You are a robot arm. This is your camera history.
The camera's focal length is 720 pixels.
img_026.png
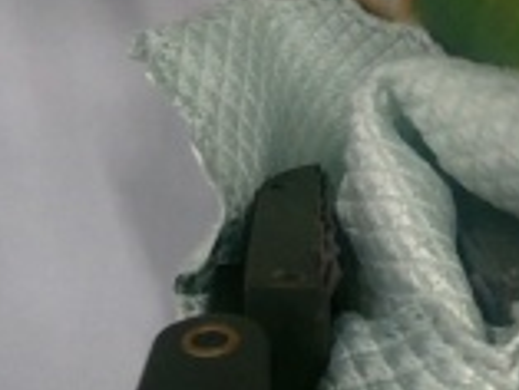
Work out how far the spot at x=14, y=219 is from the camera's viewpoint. Somewhere near 13.8 cm.
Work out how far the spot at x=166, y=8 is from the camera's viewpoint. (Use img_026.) The depth is 15.5 cm.
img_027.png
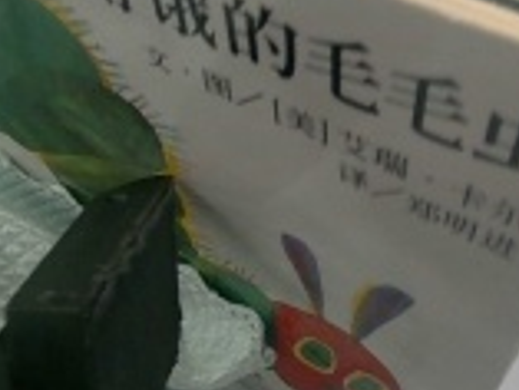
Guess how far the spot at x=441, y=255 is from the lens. Estimated at 7.2 cm.
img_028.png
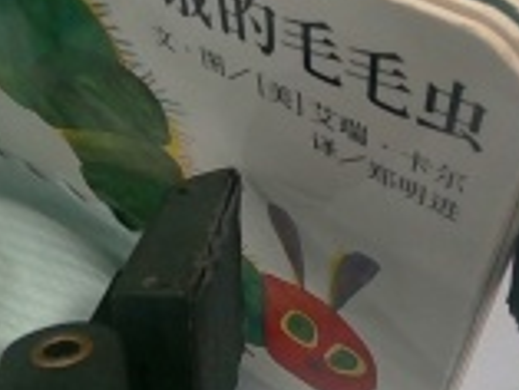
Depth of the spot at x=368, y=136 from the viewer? Maybe 7.8 cm.
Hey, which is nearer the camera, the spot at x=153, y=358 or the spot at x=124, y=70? The spot at x=153, y=358 is nearer.
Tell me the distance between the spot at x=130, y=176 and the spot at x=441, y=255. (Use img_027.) ~4.9 cm
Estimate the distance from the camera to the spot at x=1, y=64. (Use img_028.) Maybe 14.0 cm.
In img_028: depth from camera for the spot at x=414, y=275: About 9.1 cm.
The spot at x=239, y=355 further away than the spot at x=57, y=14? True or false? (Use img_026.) False.
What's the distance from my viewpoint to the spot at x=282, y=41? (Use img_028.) It's roughly 7.6 cm from the lens.
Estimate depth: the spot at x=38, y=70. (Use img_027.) Roughly 9.4 cm from the viewpoint.
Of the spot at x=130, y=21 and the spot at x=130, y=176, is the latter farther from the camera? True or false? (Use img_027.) True.
